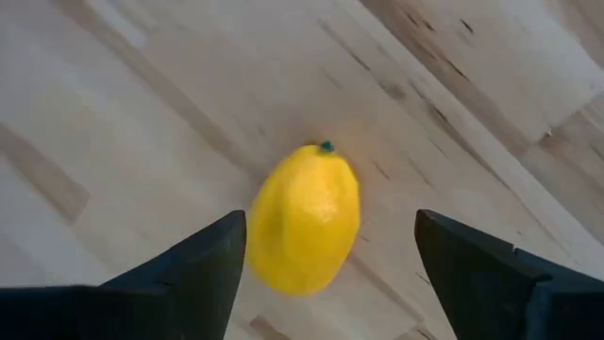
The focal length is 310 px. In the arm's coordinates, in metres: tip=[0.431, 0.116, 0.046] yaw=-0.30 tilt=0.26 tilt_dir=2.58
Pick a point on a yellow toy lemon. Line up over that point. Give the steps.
Yellow toy lemon: pixel (303, 220)
Where the gripper would land: (344, 203)
Offset right in the image ≈ -0.015 m
Offset up in the image ≈ -0.005 m
Image right, in the arm's axes = (cos(yaw), sin(yaw)) = (cos(-0.30), sin(-0.30)) = (0.955, -0.296)
Image up, in the arm's axes = (-sin(yaw), cos(yaw)) = (0.296, 0.955)
Move = offset right × image right + offset up × image up = -0.015 × (0.955, -0.296) + (-0.005) × (0.296, 0.955) = (-0.016, 0.000) m
Target = tip + move = (0.431, 0.116) + (-0.016, 0.000) = (0.415, 0.116) m
Length of the move = √((-0.016)² + 0.000²) = 0.016 m
Lined up to begin with (within 0.02 m)? 0.016 < 0.02, so yes
